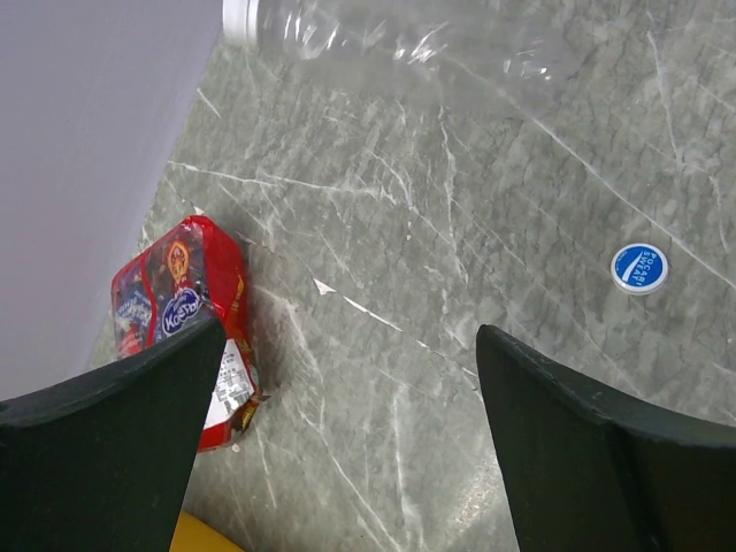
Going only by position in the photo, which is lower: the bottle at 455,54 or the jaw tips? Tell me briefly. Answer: The jaw tips are lower in the photo.
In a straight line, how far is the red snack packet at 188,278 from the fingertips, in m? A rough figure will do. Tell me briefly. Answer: The red snack packet at 188,278 lies roughly 0.29 m from the fingertips.
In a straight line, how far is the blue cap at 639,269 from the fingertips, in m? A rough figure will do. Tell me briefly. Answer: The blue cap at 639,269 lies roughly 0.20 m from the fingertips.
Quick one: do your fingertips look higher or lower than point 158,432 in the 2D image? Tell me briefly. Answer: The fingertips are higher in the 2D image.
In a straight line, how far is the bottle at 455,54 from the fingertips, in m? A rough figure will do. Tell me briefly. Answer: The bottle at 455,54 lies roughly 0.30 m from the fingertips.
